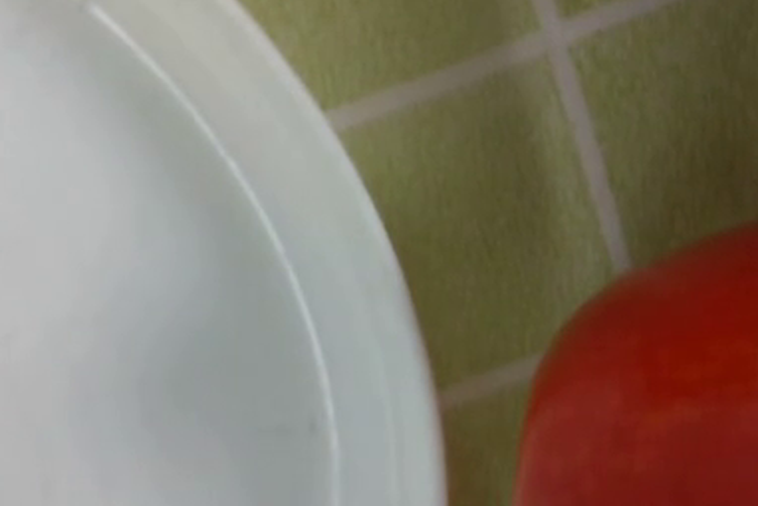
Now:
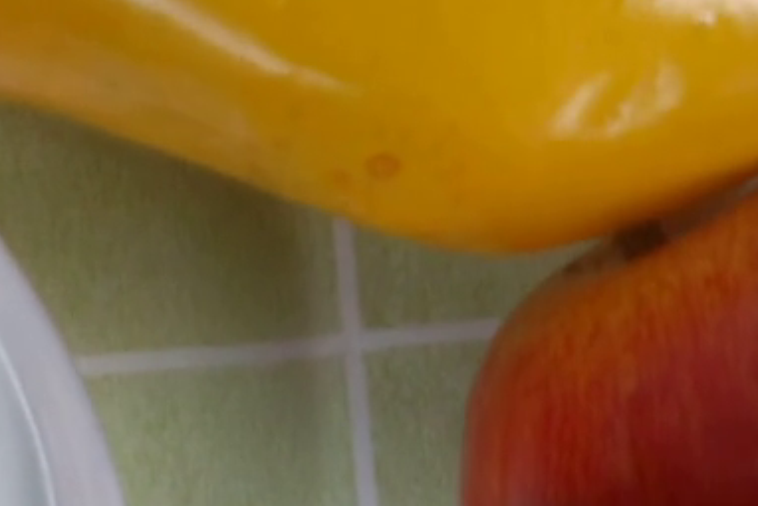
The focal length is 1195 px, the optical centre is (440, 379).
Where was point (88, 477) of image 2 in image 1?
[330, 240]
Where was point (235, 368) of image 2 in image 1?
[439, 100]
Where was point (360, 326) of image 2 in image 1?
[557, 16]
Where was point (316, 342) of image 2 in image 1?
[516, 47]
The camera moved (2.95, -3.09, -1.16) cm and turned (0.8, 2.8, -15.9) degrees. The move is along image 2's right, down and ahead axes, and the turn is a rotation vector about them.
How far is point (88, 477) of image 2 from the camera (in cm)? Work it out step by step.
Match in image 1: (330, 240)
Lens distortion: small
Corrected for the turn = (330, 240) rotated by (-0.8, -2.8, 15.9) degrees = (312, 223)
Parallax in y = 223 - 477 = -254 px
Pixels from centre = 223 - 379 = -156 px
Depth = (focal length * move down - pixels from centre * move ahead) / parallax = (1195 * (-3.09) - (-156) * (-1.16)) / (-254) = (-3692.55 - 180.96) / (-254) = -3873.51 / (-254) = 15.3 cm
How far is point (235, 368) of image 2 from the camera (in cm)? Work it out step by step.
Match in image 1: (439, 100)
Lens distortion: small
Corrected for the turn = (439, 100) rotated by (-0.8, -2.8, 15.9) degrees = (455, 120)
Parallax in y = 120 - 368 = -248 px
Pixels from centre = 120 - 379 = -259 px
Depth = (focal length * move down - pixels from centre * move ahead) / parallax = (1195 * (-3.09) - (-259) * (-1.16)) / (-248) = (-3692.55 - 300.44) / (-248) = -3992.99 / (-248) = 16.1 cm
